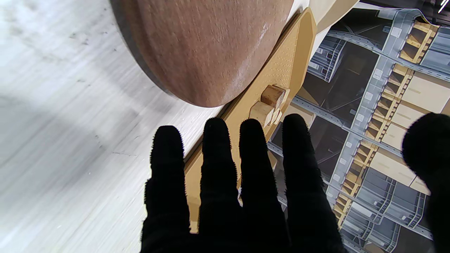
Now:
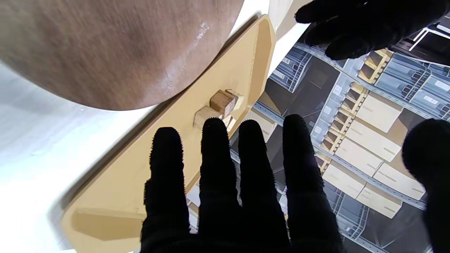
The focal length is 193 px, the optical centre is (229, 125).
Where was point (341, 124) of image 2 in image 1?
[385, 109]
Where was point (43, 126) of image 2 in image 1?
[162, 123]
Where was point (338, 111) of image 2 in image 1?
[381, 97]
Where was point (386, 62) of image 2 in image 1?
[431, 37]
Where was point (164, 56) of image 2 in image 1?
[239, 58]
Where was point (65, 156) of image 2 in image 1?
hidden
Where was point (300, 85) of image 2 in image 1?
[336, 74]
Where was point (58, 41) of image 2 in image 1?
[186, 54]
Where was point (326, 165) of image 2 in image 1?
[373, 153]
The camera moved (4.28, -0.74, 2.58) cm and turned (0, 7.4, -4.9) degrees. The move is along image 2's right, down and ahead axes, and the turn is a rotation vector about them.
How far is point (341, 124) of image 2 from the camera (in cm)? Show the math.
Same point in image 1: (385, 109)
Lens distortion: small
Without the rotation = (385, 109) rotated by (0, -7.4, 4.9) degrees = (348, 122)
Disparity in x = 348 − 341 = 7 px, too small to triangulate
Depth by eye ≈ 58.4 cm
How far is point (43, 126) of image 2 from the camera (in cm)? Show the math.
Same point in image 1: (162, 123)
Lens distortion: small
Without the rotation = (162, 123) rotated by (0, -7.4, 4.9) degrees = (133, 116)
Disparity in x = 133 − 43 = 90 px
Pixels from centre = 133 − 229 = -96 px
Depth = (focal length × move right − pixels from centre × move ahead) ÷ disparity = (193 × 4.28 − (-96) × 2.58) ÷ 90 = (826.04 − (-247.68)) ÷ 90 = 1073.72 ÷ 90 = 11.9 cm
